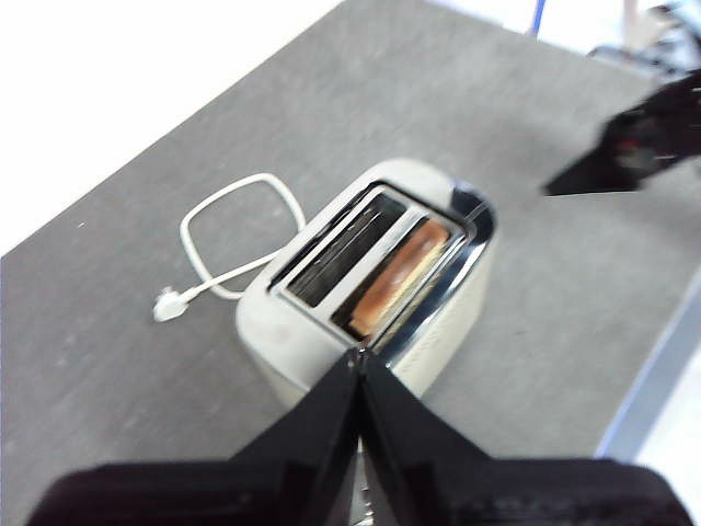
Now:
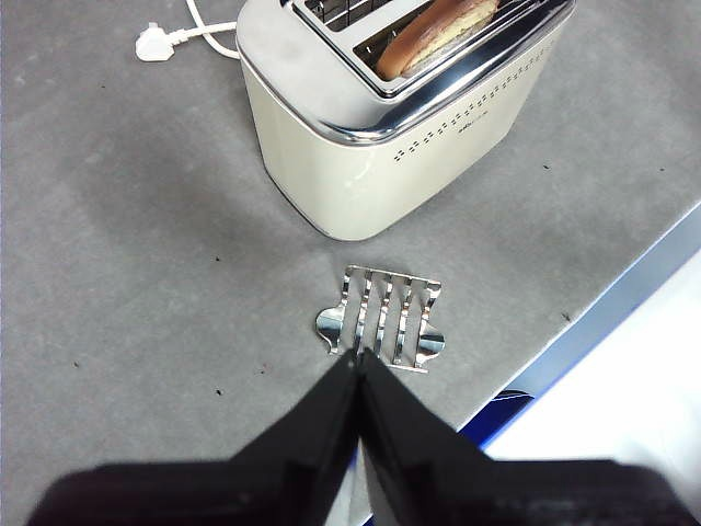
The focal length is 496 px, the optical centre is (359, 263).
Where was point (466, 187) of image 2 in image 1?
[456, 369]
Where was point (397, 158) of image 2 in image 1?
hidden
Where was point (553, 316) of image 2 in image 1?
hidden
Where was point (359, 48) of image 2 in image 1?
[336, 314]
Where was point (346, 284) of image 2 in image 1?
hidden
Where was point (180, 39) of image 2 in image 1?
[191, 296]
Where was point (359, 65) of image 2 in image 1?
[337, 331]
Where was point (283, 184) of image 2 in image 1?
hidden
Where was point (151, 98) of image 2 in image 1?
[173, 352]
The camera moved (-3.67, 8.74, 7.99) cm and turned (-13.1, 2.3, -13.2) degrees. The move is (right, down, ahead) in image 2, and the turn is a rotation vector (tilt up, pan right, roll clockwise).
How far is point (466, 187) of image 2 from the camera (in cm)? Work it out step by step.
In image 1: (456, 369)
Lens distortion: small
Corrected for the turn = (456, 369) rotated by (13.1, -2.3, 13.2) degrees = (420, 271)
Shift in y = 271 − 187 = 84 px
Pixels from centre = 271 − 263 = 8 px
Depth = (focal length × move down − pixels from centre × move ahead) ÷ shift = (496 × 8.74 − 8 × 7.99) ÷ 84 = (4335.04 − 63.92) ÷ 84 = 4271.12 ÷ 84 = 50.8 cm
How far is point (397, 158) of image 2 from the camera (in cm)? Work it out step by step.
In image 1: hidden, so can't triangulate
Depth ≈ 35.2 cm
